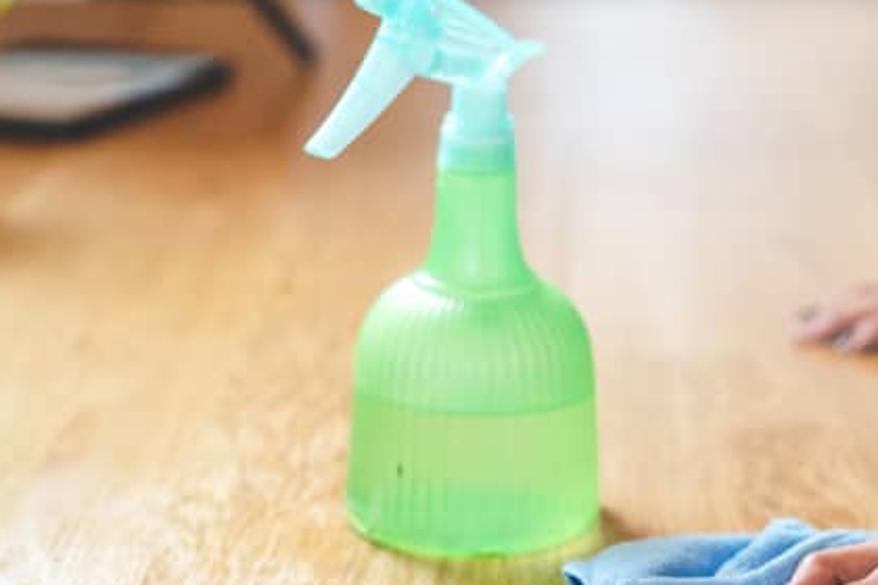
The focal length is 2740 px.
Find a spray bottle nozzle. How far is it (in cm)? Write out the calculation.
Pixel: (427, 55)
Endpoints: (306, 143), (540, 44)
Size in pixels = sqrt((540 - 306)^2 + (143 - 44)^2) = 254 px
Actual size ≈ 10.9 cm
Depth = focal length * actual size / size in pixels = 2740 * 10.9 / 254 = 117.6 cm
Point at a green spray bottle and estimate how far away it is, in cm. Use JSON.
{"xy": [465, 314], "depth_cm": 121.3}
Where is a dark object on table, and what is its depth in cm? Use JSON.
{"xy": [78, 86], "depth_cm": 202.9}
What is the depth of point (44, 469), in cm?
131.5
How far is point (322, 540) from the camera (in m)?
1.247
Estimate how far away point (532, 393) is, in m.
1.211
